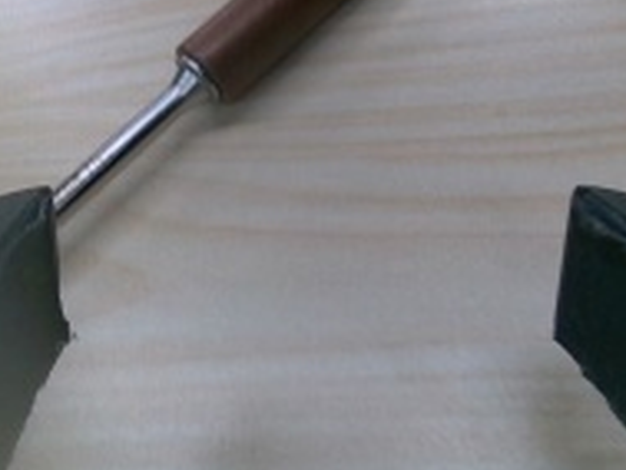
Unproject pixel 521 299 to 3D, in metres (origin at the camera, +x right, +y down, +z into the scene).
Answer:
(0.037, 0.011, 0.135)

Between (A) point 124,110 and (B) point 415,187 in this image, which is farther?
(A) point 124,110

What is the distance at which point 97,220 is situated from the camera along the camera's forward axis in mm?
158

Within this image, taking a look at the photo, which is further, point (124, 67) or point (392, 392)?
point (124, 67)

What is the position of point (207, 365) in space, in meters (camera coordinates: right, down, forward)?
(-0.020, 0.025, 0.138)

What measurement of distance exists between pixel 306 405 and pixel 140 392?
32mm

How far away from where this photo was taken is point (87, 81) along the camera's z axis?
0.18 metres

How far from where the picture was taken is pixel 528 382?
0.13 meters

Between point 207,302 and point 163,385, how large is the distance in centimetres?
1.8

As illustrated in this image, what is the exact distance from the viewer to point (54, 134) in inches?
6.78

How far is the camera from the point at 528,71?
0.16 meters

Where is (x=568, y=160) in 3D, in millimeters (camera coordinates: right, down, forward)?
(50, -15, 147)

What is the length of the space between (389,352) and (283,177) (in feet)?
0.15

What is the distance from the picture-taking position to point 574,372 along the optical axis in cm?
12.8

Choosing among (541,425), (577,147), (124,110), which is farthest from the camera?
(124,110)

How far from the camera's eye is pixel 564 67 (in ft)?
0.52

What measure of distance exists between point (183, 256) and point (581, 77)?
0.09 metres

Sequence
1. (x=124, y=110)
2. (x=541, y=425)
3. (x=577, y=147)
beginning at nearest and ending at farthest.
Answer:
(x=541, y=425), (x=577, y=147), (x=124, y=110)

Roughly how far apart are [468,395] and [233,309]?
0.05m

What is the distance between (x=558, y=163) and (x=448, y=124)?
0.02 metres

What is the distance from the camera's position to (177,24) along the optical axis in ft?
0.60

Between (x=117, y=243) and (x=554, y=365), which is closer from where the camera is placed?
(x=554, y=365)

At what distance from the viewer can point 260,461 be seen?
0.13 metres
